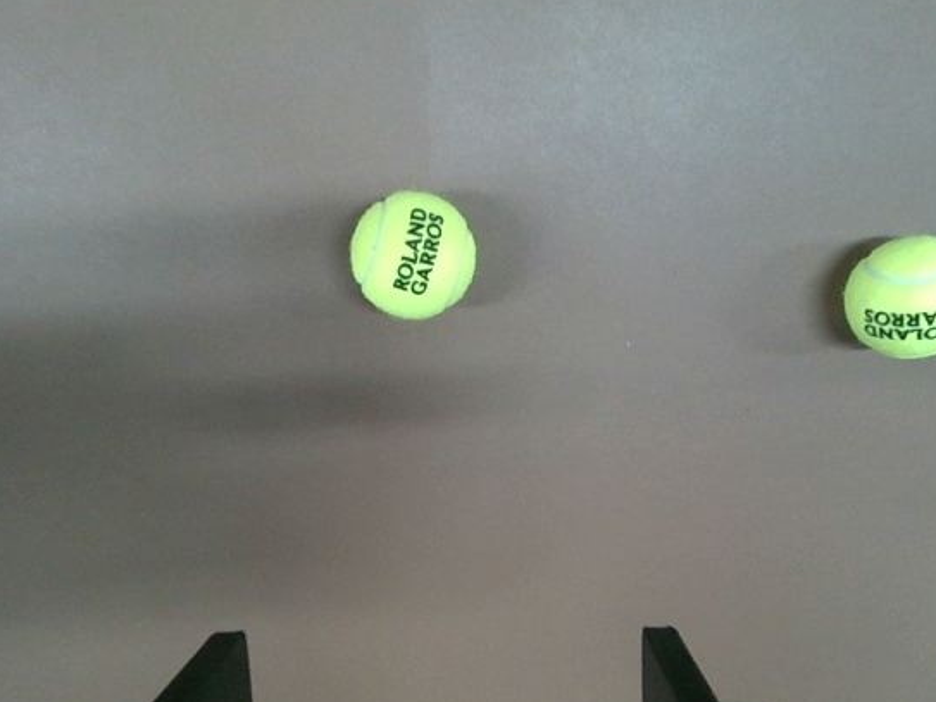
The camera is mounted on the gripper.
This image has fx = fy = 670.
Operator: If the end effector travels 0.3 m straight along where it's pointed, does it stop short of the tennis ball near (917, 295)? (yes/no)
Robot: No
Operator: Do you need to move left to be aligned with the tennis ball near (917, 295)? (yes/no)
Robot: No
Operator: The tennis ball near (917, 295) - up or down from the gripper's centerline in the wrist image? Reply in plain English.
Robot: Direction: up.
